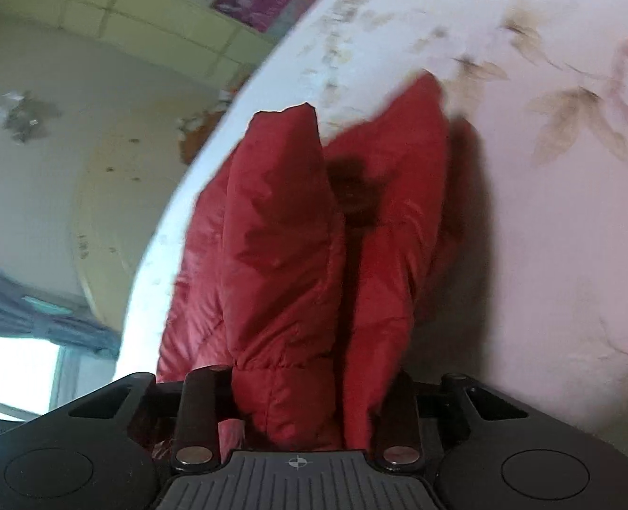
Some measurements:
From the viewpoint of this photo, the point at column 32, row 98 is 138.4 cm away.
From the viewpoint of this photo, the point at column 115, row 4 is 161.8 cm away.
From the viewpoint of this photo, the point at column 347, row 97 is 32.1 cm away.
